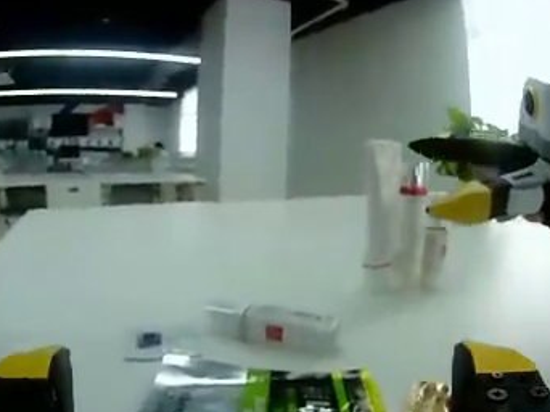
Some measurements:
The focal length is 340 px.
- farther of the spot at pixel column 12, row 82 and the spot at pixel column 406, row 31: the spot at pixel column 12, row 82
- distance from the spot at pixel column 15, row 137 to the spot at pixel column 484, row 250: 19.7 feet
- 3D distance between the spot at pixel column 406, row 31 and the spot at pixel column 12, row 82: 18.3 feet
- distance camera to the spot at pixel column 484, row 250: 1.9 feet
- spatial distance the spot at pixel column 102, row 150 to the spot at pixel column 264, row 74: 10.1 feet
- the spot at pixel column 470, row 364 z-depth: 0.3 feet
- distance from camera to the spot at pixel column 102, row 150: 15.4 feet
